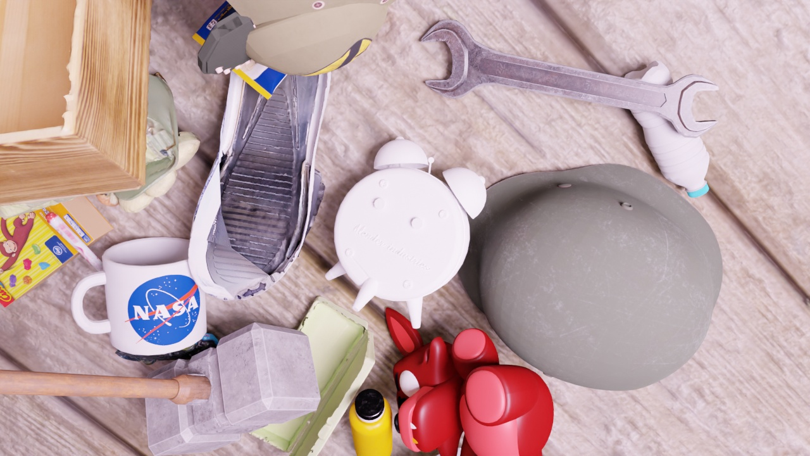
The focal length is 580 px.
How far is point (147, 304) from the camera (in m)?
0.527
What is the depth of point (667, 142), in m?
0.532
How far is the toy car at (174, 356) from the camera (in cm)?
62.4
